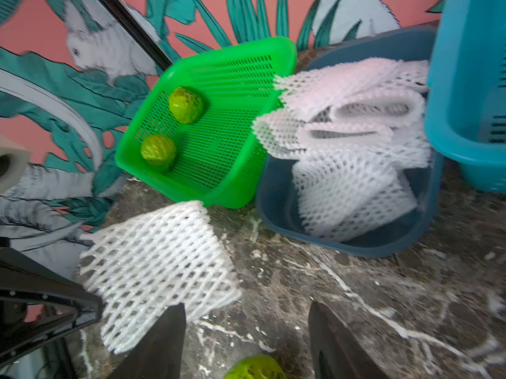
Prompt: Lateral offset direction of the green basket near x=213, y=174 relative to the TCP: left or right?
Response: left

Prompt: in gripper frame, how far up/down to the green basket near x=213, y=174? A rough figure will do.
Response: 0.06 meters down

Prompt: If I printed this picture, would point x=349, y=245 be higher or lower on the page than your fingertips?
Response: higher

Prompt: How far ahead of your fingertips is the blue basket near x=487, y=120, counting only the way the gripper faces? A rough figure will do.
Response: 0.16 meters

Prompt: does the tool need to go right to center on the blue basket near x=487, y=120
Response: yes

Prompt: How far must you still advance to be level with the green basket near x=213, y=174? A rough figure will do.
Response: 0.32 meters

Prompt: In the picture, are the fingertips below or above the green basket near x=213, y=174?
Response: below

